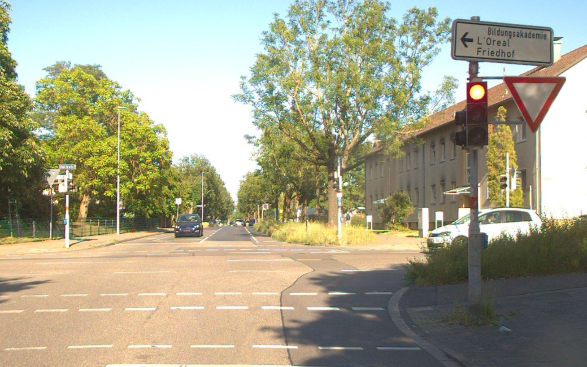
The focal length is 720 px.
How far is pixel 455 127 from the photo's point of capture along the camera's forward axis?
4927 cm

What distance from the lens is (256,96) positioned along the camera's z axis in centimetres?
3900

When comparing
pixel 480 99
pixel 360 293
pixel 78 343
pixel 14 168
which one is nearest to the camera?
pixel 78 343

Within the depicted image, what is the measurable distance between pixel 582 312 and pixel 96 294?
8098mm

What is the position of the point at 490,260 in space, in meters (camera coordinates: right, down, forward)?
(3.82, 1.43, 14.19)

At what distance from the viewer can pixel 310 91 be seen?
40.3m

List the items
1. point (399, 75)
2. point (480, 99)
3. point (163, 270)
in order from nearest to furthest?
1. point (163, 270)
2. point (399, 75)
3. point (480, 99)

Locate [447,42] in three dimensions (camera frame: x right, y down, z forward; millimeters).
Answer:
(2020, -1765, 9707)

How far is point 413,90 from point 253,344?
116ft

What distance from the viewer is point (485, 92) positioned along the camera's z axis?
54.0 metres

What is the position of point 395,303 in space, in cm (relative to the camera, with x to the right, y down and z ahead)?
(167, 189, 1193)

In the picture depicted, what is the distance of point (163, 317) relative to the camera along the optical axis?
10.0 metres

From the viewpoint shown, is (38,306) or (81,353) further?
(38,306)

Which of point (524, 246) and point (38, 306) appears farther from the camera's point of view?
point (524, 246)

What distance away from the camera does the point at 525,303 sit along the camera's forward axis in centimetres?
1074

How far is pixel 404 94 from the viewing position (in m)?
35.9

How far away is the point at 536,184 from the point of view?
1503 inches

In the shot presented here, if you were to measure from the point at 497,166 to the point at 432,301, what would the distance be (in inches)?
936

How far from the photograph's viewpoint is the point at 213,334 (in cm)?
879

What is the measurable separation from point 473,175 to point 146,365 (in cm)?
4095

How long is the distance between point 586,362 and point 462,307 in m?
3.02

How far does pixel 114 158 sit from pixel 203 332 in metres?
43.7
